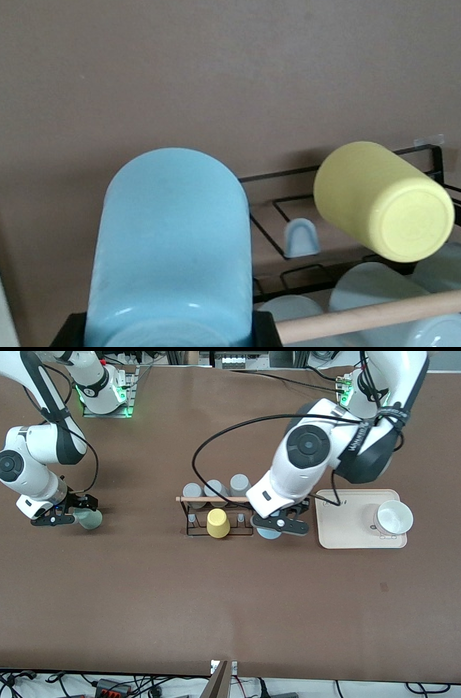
At what distance from the camera does the blue cup at (170, 277) appear? Round it.
Answer: 13 cm
Determine whether the spot at (358, 345) or the spot at (181, 209) is closer to the camera.
Answer: the spot at (181, 209)
How far does the camera sit from the spot at (90, 42)? Round it.
Answer: 37 cm
Along the viewing direction, how far away is the spot at (92, 34)? Round it.
Answer: 37 cm
